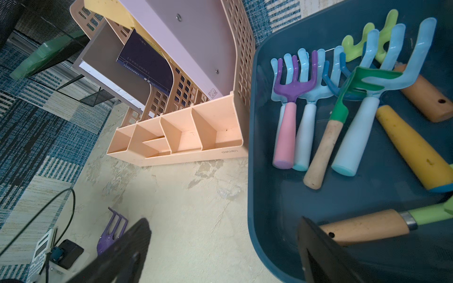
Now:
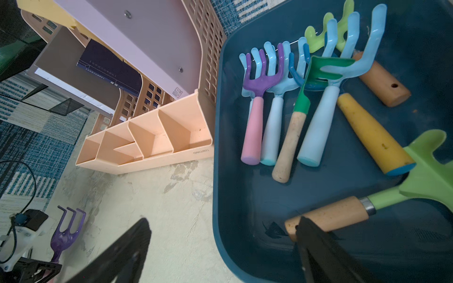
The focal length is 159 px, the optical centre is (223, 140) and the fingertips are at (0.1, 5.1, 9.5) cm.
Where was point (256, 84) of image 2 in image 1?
[288, 89]
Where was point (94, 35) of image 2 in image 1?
[147, 36]
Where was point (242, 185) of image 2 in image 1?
[271, 188]
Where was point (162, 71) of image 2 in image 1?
[202, 72]
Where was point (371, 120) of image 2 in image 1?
[414, 134]
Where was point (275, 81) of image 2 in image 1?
[308, 88]
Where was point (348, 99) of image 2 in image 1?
[388, 112]
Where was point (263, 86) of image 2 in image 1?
[295, 92]
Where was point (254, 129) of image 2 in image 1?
[287, 134]
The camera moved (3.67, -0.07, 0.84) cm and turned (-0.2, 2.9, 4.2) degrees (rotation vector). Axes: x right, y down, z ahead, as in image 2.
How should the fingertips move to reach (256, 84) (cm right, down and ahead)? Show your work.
Match in image 1: (288, 89)
Lens distortion: small
Without the rotation = (288, 89) rotated by (0.2, -2.9, -4.2) degrees = (275, 85)
Parallax in x = 275 - 256 = 19 px
Pixels from centre = 275 - 223 = 52 px
Depth = (focal length * move right - pixels from centre * move ahead) / parallax = (159 * 3.67 - 52 * 0.84) / 19 = (583.53 - 43.68) / 19 = 539.85 / 19 = 28.4 cm
Right of the camera: about 5.9 cm
Down from the camera: about -9.4 cm
Offset = (right, down, depth) - fingertips = (5.9, -9.4, 28.4) - (0.1, 5.1, 9.5) = (5.8, -14.5, 18.9) cm
Is that point where the fingertips would close? no
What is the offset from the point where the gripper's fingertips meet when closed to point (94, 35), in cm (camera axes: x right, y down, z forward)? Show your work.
Match in image 1: (147, 36)
Lens distortion: small
Without the rotation = (147, 36) rotated by (0.2, -2.9, -4.2) degrees = (129, 39)
Parallax in x = 129 - 94 = 35 px
Pixels from centre = 129 - 223 = -94 px
Depth = (focal length * move right - pixels from centre * move ahead) / parallax = (159 * 3.67 - (-94) * 0.84) / 35 = (583.53 - (-78.96)) / 35 = 662.49 / 35 = 18.9 cm
Right of the camera: about -15.5 cm
Down from the camera: about -11.7 cm
Offset = (right, down, depth) - fingertips = (-15.5, -11.7, 18.9) - (0.1, 5.1, 9.5) = (-15.6, -16.8, 9.4) cm
Is that point where the fingertips would close? no
